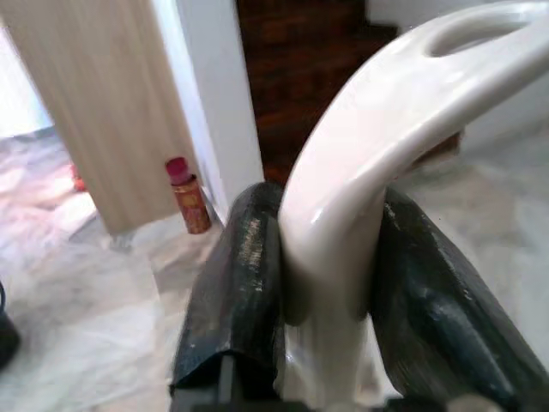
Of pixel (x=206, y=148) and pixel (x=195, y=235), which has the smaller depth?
pixel (x=206, y=148)

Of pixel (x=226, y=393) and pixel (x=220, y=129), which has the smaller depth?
pixel (x=226, y=393)

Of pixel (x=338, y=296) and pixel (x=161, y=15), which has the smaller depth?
pixel (x=338, y=296)

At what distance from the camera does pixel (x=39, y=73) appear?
112.2 centimeters

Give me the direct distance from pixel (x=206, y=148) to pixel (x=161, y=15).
41.7 centimeters

